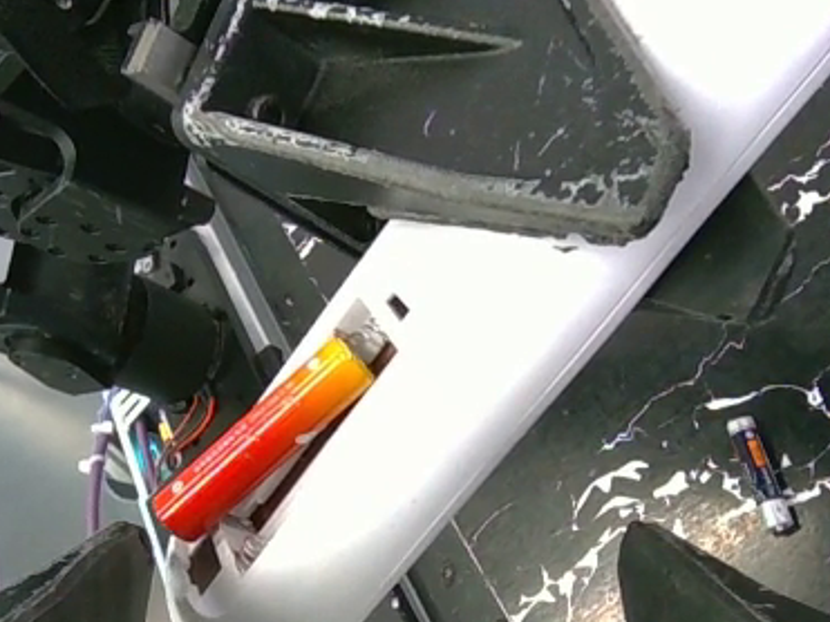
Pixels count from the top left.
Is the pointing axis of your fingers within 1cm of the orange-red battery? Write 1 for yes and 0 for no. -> 0
